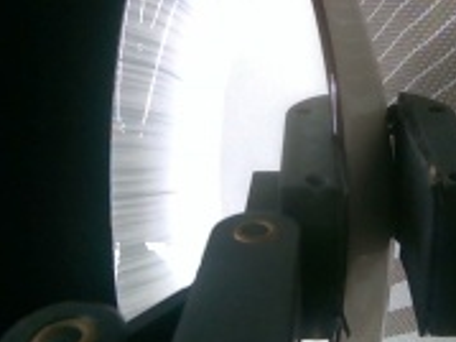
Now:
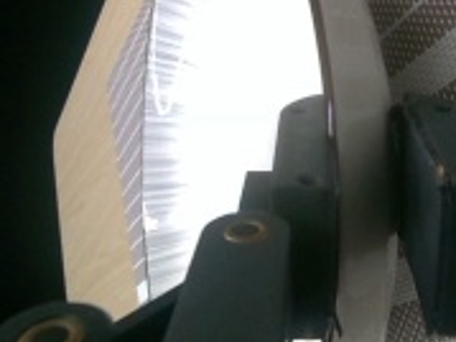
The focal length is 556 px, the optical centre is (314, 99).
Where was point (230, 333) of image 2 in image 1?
on the gripper
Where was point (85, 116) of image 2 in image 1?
hidden
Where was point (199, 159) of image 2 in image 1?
hidden
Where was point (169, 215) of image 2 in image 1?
hidden
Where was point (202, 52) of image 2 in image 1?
hidden
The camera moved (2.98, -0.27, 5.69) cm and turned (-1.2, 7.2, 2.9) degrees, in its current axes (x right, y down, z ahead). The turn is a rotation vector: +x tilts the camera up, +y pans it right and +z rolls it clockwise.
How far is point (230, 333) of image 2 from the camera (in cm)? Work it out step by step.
Match in image 1: it moves with the camera, so can't triangulate
Estimated depth ~ 5.3 cm
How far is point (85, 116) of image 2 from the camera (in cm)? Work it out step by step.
Match in image 1: hidden, so can't triangulate
Estimated depth ~ 47.3 cm
